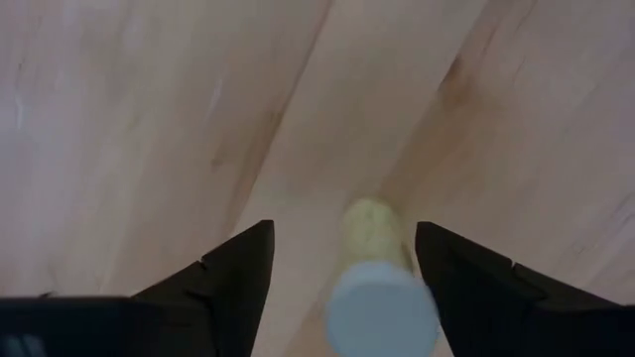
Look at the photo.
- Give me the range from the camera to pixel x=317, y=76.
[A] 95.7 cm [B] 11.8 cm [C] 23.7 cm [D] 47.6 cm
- B
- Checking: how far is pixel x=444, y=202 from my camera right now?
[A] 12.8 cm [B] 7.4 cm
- A
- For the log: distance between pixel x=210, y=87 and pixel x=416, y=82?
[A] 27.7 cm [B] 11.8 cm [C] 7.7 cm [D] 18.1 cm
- C
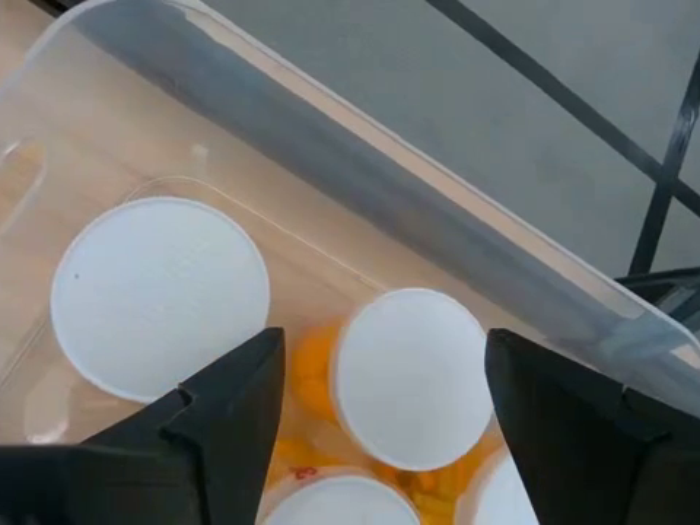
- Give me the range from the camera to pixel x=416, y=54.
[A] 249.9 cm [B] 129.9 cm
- B
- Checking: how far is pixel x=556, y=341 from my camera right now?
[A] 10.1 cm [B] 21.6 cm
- B
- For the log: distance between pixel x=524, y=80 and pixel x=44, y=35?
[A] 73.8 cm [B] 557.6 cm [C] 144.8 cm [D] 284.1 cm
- C
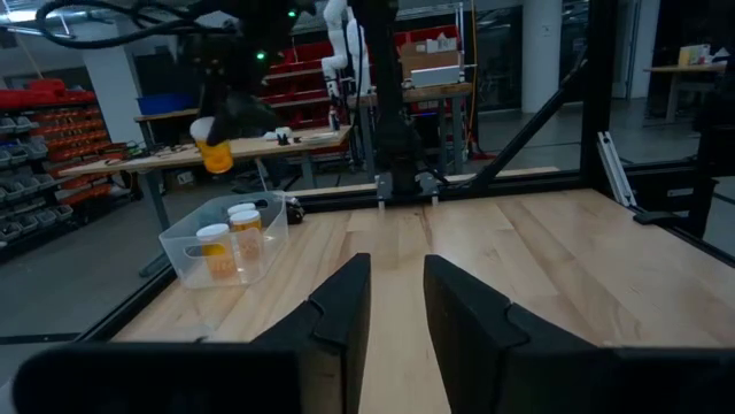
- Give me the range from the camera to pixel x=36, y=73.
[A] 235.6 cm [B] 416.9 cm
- B
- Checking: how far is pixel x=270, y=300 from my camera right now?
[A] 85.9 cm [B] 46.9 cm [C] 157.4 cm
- B
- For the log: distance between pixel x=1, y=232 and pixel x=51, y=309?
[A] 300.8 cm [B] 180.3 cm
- B
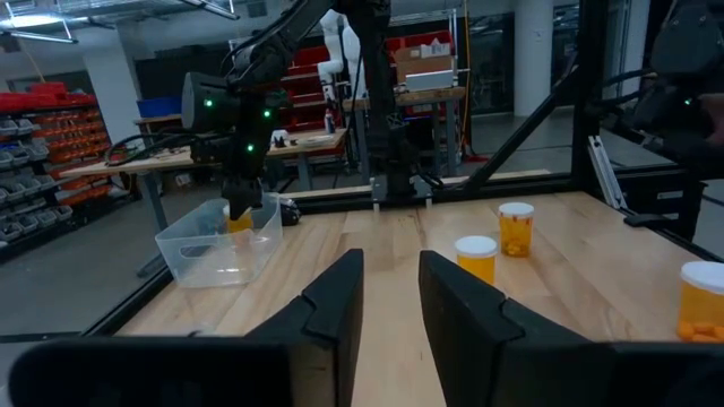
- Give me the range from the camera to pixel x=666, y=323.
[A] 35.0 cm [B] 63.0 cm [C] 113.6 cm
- A
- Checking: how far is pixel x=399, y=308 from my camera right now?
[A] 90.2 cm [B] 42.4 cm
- B
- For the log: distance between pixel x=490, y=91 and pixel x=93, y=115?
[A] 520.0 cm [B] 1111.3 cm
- A
